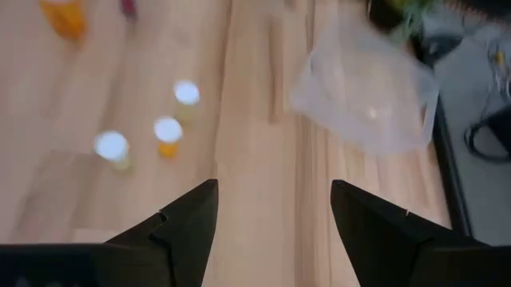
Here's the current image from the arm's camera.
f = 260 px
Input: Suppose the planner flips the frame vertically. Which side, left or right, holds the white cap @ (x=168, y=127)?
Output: Left
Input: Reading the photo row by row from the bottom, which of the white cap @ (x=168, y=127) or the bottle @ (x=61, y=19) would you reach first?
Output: The white cap
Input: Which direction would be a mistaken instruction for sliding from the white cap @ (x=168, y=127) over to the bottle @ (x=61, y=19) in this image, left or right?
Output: Right
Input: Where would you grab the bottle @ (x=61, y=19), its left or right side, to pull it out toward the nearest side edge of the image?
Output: Left
